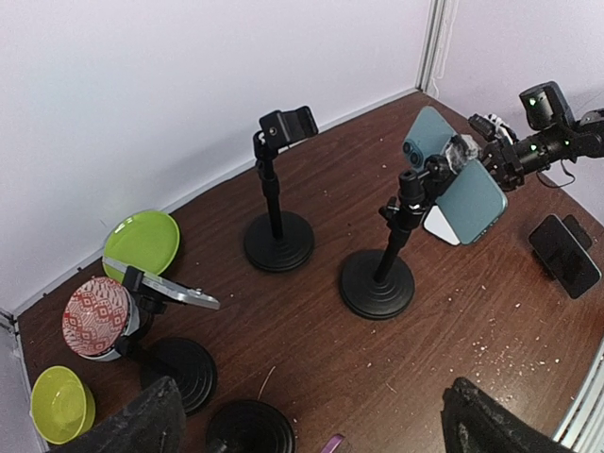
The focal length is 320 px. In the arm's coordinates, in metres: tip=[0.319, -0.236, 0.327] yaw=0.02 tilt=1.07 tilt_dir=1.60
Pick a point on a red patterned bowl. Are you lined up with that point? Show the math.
Red patterned bowl: pixel (101, 313)
Where the gripper would land if it went straight down: (319, 432)
Offset right in the image ≈ -0.326 m
Offset up in the image ≈ 0.133 m
Image right, in the arm's axes = (cos(yaw), sin(yaw)) = (cos(0.02), sin(0.02)) = (1.000, 0.020)
Image up, in the arm's axes = (-sin(yaw), cos(yaw)) = (-0.020, 1.000)
Move = offset right · image right + offset up · image up = -0.326 · (1.000, 0.020) + 0.133 · (-0.020, 1.000) = (-0.329, 0.126) m
Goal = tip + move = (0.319, -0.236) + (-0.329, 0.126) = (-0.010, -0.110) m
Distance to move = √((-0.329)² + 0.126²) = 0.352 m
Lined up (within 0.02 m)? 0.352 ≥ 0.02, so no
